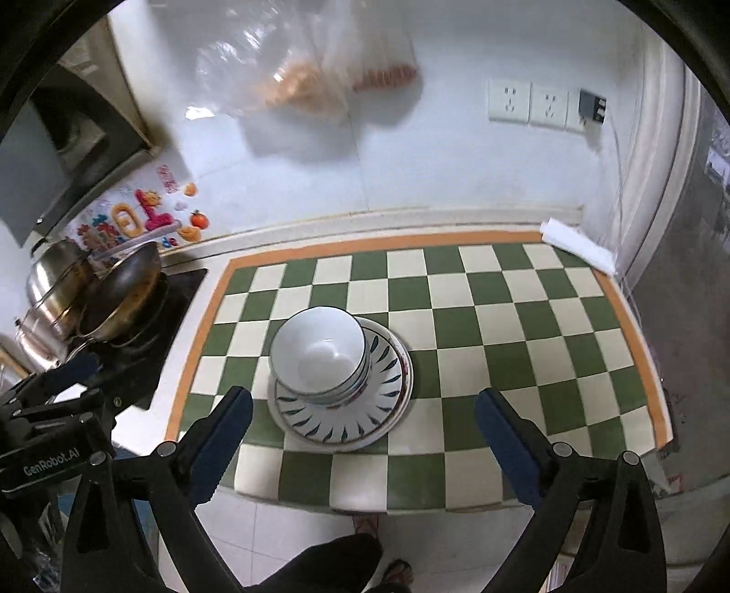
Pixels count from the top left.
1. Depth estimate for pixel (142, 214), please. Answer in a sentence.
Pixel (142, 214) has a depth from the camera of 59 centimeters.
2. Depth estimate for pixel (133, 321), please. Answer in a sentence.
Pixel (133, 321) has a depth from the camera of 46 centimeters.
3. Depth estimate for pixel (544, 391), please. Answer in a sentence.
Pixel (544, 391) has a depth from the camera of 35 centimeters.
4. Depth estimate for pixel (565, 157), please. Answer in a sentence.
Pixel (565, 157) has a depth from the camera of 43 centimeters.
5. Depth estimate for pixel (470, 226), please. Answer in a sentence.
Pixel (470, 226) has a depth from the camera of 59 centimeters.
6. Depth estimate for pixel (355, 83), please. Answer in a sentence.
Pixel (355, 83) has a depth from the camera of 33 centimeters.
7. Pixel (448, 205): more than 39 centimeters from the lens or not? Yes or no?
yes
